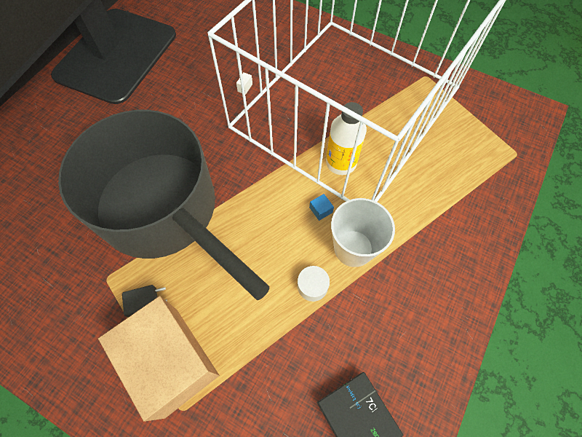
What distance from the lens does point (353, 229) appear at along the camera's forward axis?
2.064 ft

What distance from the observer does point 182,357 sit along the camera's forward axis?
0.475m

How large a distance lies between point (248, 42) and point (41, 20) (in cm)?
36.5

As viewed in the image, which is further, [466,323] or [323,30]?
[323,30]

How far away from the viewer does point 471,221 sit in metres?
0.649

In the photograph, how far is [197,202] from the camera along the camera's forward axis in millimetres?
563

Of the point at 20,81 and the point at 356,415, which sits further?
the point at 20,81

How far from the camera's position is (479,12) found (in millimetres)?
2153

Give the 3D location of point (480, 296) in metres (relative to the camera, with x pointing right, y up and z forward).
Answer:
(0.286, -0.117, 0.596)

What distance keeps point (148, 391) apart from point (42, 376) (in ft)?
0.652

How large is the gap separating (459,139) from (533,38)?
1.843 meters

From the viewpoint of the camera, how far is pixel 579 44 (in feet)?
6.738

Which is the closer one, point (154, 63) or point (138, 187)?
point (138, 187)

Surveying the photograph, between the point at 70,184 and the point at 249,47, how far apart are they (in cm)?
45.0

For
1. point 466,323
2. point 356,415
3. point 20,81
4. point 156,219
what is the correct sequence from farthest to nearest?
point 20,81 > point 156,219 > point 466,323 > point 356,415

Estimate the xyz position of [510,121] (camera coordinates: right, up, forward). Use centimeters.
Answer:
(40.7, 17.9, 73.4)

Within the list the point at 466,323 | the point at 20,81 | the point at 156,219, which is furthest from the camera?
the point at 20,81

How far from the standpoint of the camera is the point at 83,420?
20.61 inches

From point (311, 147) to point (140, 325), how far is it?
0.406 m

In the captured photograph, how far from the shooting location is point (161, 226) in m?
0.531

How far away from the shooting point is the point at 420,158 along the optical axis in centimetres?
69.9

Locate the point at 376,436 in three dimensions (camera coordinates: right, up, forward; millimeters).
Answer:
(107, -272, 493)

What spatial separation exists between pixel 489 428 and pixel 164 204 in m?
1.306
